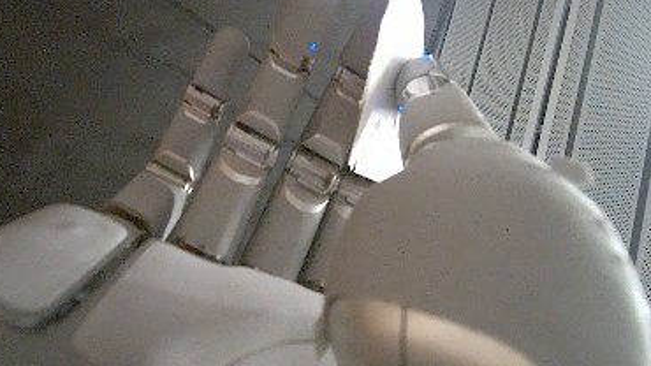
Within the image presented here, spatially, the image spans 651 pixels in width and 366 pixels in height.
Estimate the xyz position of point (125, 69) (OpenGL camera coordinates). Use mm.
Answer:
(-258, 135, -479)

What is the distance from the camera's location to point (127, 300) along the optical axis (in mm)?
61

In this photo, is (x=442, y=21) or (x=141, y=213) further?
(x=442, y=21)

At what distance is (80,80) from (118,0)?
0.349 feet

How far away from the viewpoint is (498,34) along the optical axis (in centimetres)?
174.5

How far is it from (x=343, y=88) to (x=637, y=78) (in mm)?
1658

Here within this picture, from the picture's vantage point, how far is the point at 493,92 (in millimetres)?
1624

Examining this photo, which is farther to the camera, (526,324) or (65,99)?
(65,99)

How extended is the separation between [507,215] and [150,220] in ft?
0.270

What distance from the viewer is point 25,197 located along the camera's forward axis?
16.56 inches

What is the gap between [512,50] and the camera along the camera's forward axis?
1.674 metres

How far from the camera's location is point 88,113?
45.5 centimetres

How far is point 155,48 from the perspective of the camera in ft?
1.647

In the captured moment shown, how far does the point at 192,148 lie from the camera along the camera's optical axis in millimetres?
118

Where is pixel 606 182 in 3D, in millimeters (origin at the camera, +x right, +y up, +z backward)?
(861, 4, -1295)

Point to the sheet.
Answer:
(402, 13)

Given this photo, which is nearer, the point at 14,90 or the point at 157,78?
the point at 14,90

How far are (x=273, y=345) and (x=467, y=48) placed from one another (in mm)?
1924
